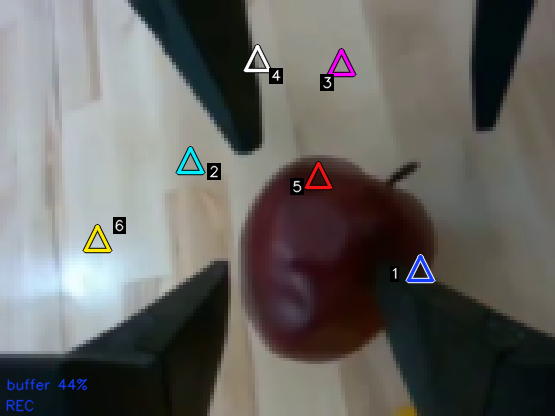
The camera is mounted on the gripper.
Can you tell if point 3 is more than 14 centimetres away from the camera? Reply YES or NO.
YES

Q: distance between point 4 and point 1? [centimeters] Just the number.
14.3

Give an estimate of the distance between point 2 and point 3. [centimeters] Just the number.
9.8

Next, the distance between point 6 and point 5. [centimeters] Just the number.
17.8

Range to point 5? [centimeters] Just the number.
12.6

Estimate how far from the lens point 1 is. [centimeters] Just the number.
12.2

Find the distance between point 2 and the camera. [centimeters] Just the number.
21.7

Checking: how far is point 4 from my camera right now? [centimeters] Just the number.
20.5

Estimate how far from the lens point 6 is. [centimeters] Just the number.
24.2

